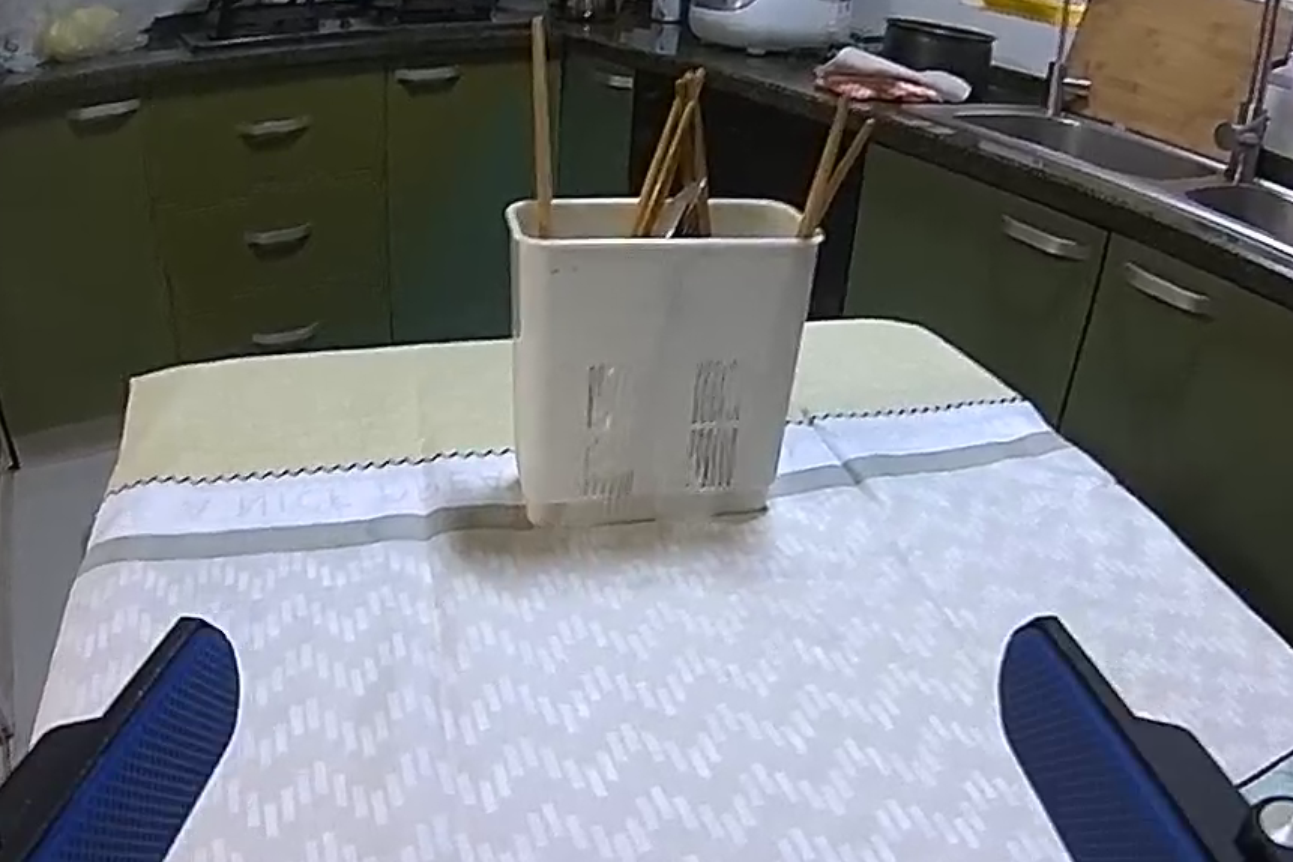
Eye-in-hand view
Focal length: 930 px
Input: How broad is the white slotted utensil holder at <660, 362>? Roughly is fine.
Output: 139 millimetres
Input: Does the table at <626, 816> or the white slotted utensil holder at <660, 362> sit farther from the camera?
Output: The white slotted utensil holder
